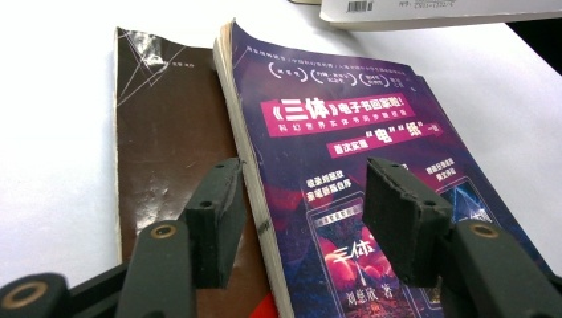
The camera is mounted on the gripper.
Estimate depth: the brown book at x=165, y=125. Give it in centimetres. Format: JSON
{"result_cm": 16.0}

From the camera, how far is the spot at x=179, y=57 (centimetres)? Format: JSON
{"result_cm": 19.1}

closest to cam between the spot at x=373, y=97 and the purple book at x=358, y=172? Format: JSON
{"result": "purple book at x=358, y=172"}

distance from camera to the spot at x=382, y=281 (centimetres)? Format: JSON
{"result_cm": 13.5}

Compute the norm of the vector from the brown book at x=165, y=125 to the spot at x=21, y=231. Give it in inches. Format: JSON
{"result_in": 3.0}

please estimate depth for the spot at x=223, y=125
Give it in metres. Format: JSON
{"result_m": 0.174}

